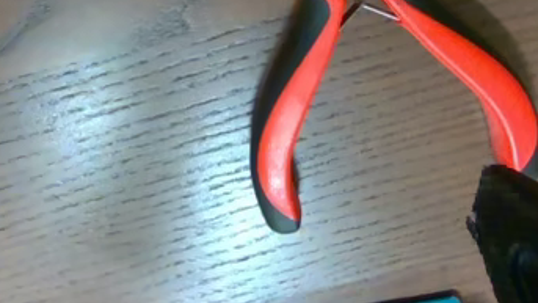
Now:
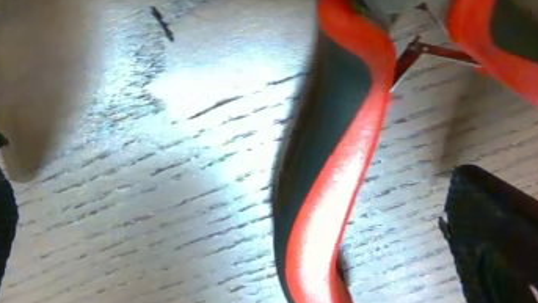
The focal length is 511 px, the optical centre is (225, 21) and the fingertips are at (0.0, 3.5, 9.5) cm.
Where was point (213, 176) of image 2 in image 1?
[215, 88]
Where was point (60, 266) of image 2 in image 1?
[91, 150]
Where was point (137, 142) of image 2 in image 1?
[168, 54]
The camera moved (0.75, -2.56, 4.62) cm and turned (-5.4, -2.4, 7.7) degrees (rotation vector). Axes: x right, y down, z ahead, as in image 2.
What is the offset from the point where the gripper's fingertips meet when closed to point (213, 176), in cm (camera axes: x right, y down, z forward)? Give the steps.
Match in image 1: (215, 88)
Lens distortion: small
Without the rotation = (215, 88) rotated by (5.4, 2.4, -7.7) degrees = (242, 39)
Shift in y = 39 - 176 = -137 px
Pixels from centre = 39 - 21 = 18 px
Depth = (focal length · move down - pixels from centre · move ahead) / shift = (511 · (-2.56) - 18 · 4.62) / (-137) = (-1308.16 - 83.16) / (-137) = -1391.32 / (-137) = 10.2 cm
Right of the camera = (x - centre x) · depth / focal length = (213 - 225) · 10.2 / 511 = -0.2 cm
Down from the camera = (y - centre y) · depth / focal length = (176 - 21) · 10.2 / 511 = 3.1 cm
From the fingertips = (right, down, depth) - fingertips = (-0.2, 3.1, 10.2) - (0.0, 3.5, 9.5) = (-0.2, -0.4, 0.7) cm
Would closing now pinch that exact spot? maybe
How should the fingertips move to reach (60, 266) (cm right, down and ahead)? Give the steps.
Match in image 1: (91, 150)
Lens distortion: small
Without the rotation = (91, 150) rotated by (5.4, 2.4, -7.7) degrees = (131, 114)
Shift in y = 114 - 266 = -152 px
Pixels from centre = 114 - 21 = 93 px
Depth = (focal length · move down - pixels from centre · move ahead) / shift = (511 · (-2.56) - 93 · 4.62) / (-152) = (-1308.16 - 429.66) / (-152) = -1737.82 / (-152) = 11.4 cm
Right of the camera = (x - centre x) · depth / focal length = (60 - 225) · 11.4 / 511 = -3.7 cm
Down from the camera = (y - centre y) · depth / focal length = (266 - 21) · 11.4 / 511 = 5.5 cm
From the fingertips = (right, down, depth) - fingertips = (-3.7, 5.5, 11.4) - (0.0, 3.5, 9.5) = (-3.7, 2.0, 1.9) cm
Would closing now pinch that exact spot? no
